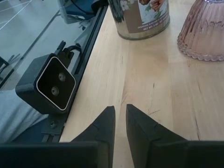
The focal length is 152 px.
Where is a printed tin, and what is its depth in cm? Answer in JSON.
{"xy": [141, 19], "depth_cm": 18.7}
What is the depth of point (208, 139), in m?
0.108
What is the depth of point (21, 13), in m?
3.503
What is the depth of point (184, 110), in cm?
12.7
